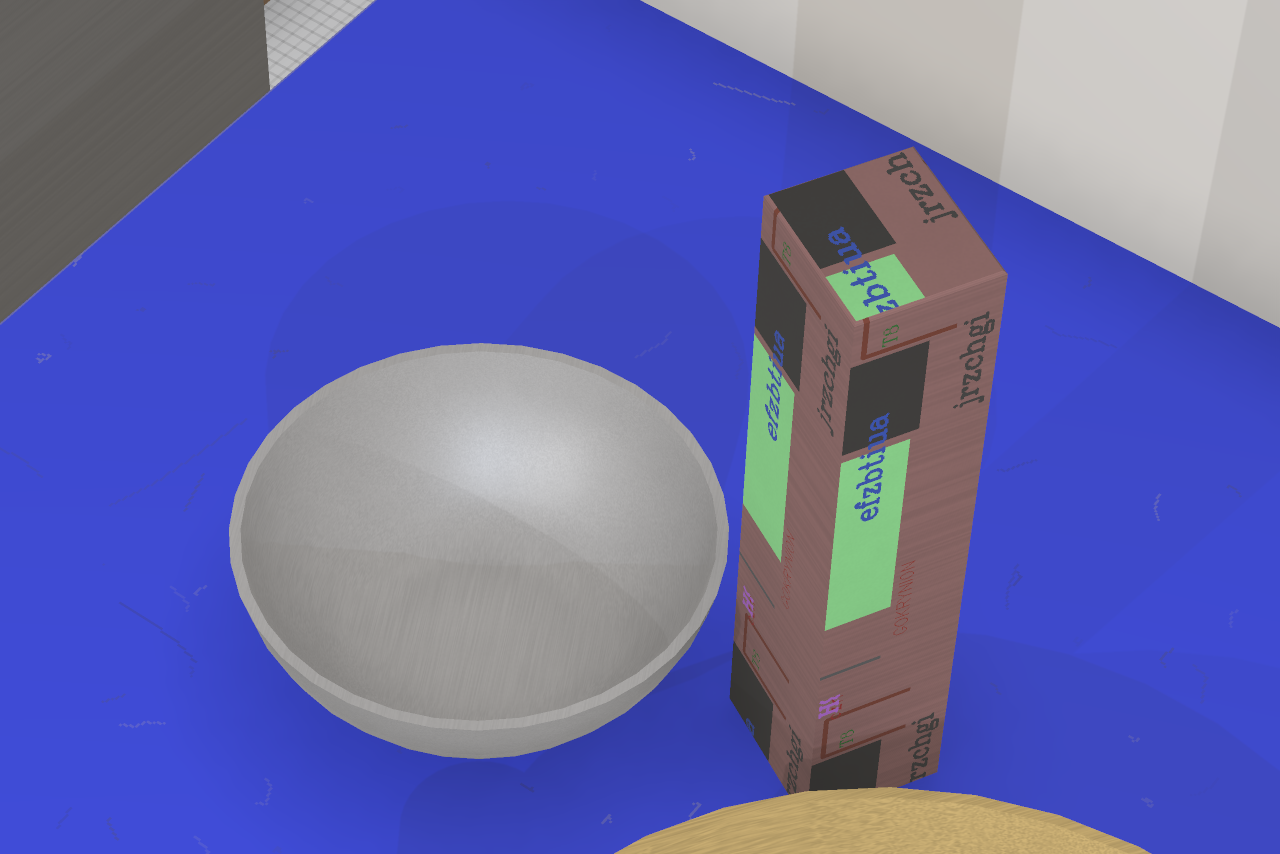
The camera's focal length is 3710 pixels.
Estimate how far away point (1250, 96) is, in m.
1.027
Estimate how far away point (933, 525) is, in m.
0.886
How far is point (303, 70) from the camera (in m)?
1.139
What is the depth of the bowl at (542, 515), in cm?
101.0
